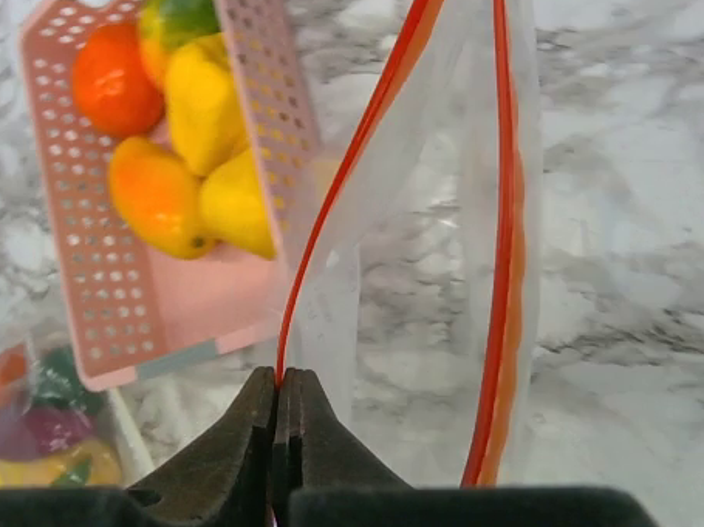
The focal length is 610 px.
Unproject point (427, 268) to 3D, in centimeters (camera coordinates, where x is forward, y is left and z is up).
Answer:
(37.5, -4.6, -0.3)

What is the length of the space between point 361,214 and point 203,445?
1.035 ft

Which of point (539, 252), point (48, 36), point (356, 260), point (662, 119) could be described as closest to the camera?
point (662, 119)

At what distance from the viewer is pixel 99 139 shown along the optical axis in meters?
0.503

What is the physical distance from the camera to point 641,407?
0.311 metres

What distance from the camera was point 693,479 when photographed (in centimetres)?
29.8

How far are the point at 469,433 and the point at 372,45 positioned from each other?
0.248 metres

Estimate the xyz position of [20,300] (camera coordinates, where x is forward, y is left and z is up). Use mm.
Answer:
(625, 354, -39)

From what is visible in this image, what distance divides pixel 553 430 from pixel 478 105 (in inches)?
7.36

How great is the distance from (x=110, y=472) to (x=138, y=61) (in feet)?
1.107

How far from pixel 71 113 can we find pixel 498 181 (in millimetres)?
347

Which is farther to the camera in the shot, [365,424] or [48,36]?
[48,36]

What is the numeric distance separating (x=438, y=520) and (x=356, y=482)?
4.6 centimetres

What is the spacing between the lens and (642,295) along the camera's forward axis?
0.313 m

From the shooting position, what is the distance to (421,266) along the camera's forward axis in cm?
37.7

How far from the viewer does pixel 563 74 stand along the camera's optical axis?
1.099ft

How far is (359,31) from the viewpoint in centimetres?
40.2

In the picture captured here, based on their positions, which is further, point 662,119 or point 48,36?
point 48,36

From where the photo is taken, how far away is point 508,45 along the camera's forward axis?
351 mm

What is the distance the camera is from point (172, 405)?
496 millimetres

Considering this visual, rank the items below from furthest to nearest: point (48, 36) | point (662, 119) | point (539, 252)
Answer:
point (48, 36), point (539, 252), point (662, 119)

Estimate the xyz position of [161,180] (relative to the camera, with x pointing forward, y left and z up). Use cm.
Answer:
(42.7, 13.5, 5.9)
